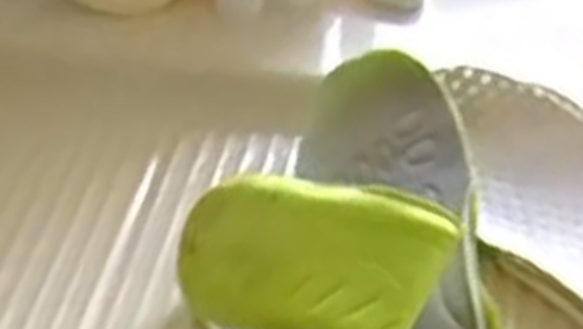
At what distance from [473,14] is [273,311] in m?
0.39

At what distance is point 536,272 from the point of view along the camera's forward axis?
53.3cm

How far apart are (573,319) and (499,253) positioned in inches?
1.71

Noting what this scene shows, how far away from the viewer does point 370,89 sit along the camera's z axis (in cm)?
61.4

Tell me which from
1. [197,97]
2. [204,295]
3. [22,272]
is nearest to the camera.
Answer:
[204,295]

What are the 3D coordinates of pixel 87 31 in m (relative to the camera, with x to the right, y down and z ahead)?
(-0.102, -0.066, 0.693)

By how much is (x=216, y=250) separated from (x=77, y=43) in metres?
0.22

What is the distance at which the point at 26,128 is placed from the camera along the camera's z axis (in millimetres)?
673

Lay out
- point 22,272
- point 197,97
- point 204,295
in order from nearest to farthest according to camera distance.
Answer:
point 204,295, point 22,272, point 197,97

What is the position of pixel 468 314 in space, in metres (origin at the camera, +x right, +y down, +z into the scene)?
(0.068, 0.057, 0.511)

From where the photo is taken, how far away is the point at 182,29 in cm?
68.4

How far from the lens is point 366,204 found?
1.587 ft

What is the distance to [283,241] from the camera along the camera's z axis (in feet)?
1.59

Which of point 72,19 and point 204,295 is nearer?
point 204,295

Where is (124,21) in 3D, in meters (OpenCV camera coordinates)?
(-0.083, -0.071, 0.690)

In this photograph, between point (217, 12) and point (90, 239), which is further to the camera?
point (217, 12)

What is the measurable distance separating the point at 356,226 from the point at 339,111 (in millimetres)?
143

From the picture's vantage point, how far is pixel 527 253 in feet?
1.77

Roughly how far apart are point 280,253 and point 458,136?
133mm

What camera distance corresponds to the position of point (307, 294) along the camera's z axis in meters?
0.47

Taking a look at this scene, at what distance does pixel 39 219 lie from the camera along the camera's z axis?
2.019 feet

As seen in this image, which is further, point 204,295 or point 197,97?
point 197,97

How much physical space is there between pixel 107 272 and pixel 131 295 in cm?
2.1
